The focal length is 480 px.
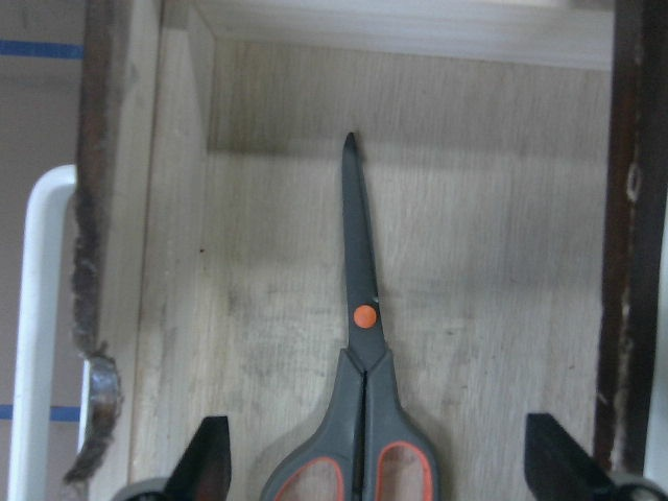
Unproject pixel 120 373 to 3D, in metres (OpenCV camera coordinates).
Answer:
(-0.076, 0.043, 0.169)

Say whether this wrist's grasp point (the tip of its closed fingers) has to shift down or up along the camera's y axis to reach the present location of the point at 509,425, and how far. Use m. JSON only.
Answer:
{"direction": "down", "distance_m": 0.021}

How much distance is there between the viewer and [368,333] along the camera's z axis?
8.36 inches

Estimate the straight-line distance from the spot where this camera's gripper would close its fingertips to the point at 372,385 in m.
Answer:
0.05

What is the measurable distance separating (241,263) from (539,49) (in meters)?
0.16

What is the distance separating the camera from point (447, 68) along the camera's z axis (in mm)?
215

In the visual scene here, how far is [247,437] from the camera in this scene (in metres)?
0.22

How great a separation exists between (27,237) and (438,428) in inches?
7.37

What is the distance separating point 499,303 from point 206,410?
141 millimetres

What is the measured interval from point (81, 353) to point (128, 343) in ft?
0.07

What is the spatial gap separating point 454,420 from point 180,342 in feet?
0.41

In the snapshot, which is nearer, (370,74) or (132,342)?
(132,342)

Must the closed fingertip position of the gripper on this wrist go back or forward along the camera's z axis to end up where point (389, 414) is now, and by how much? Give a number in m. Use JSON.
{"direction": "forward", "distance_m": 0.050}

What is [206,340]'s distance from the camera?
8.61 inches

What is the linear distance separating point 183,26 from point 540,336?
195mm

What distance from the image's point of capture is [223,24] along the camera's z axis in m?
0.20

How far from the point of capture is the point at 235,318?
0.22 m

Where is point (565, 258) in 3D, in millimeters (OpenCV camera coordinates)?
(101, 4, 216)

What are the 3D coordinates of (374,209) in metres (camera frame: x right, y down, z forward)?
(0.016, -0.018, 0.216)

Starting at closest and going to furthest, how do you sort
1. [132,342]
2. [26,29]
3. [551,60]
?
[132,342], [551,60], [26,29]

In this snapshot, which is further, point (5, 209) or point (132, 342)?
point (5, 209)

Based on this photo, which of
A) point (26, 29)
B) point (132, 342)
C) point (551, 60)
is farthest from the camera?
point (26, 29)

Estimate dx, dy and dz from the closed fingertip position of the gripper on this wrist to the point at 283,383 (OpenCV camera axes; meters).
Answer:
(-0.037, 0.002, 0.059)

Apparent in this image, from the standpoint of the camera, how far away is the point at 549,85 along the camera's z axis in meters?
0.21

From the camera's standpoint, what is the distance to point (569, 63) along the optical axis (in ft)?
0.69

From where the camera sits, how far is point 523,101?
215 mm
